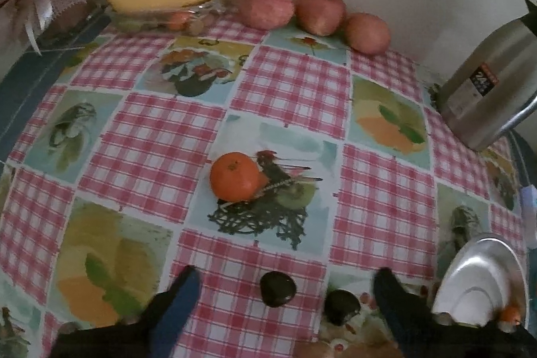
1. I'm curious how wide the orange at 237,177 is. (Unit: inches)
about 1.6 inches
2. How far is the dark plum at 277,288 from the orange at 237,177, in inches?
about 3.4 inches
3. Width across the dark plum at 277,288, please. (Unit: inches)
about 1.0 inches
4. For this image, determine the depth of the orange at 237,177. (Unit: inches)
about 7.0 inches
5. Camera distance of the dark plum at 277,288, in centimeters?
about 16.7 centimeters
